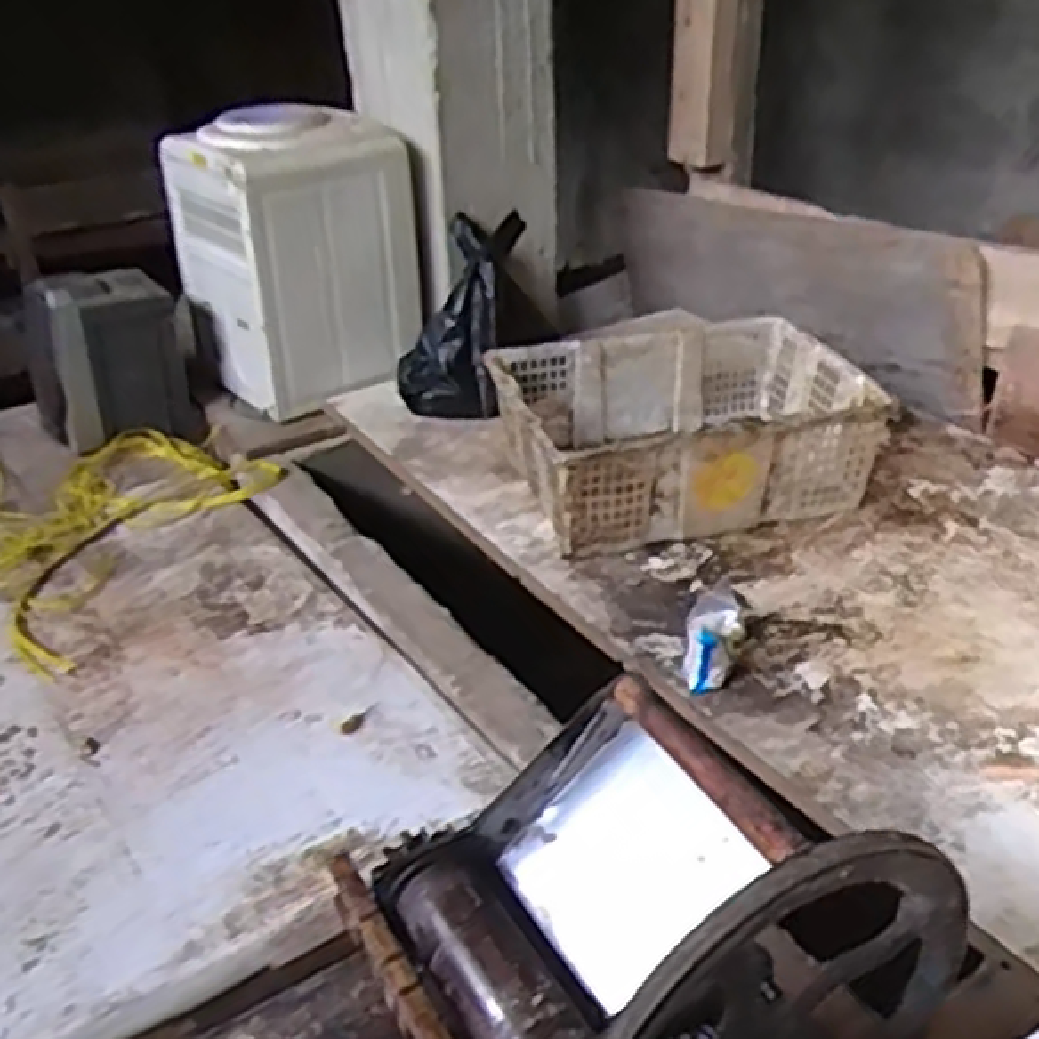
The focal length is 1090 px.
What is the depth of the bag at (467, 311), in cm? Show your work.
Edges: (467, 215), (437, 418)
Actual span: about 32.8 cm
Span in the image = sqrt((467 - 437)^2 + (418 - 215)^2) = 205 px
Distance = focal length * actual span / span in the image = 1090 * 32.8 / 205 = 174.4 cm
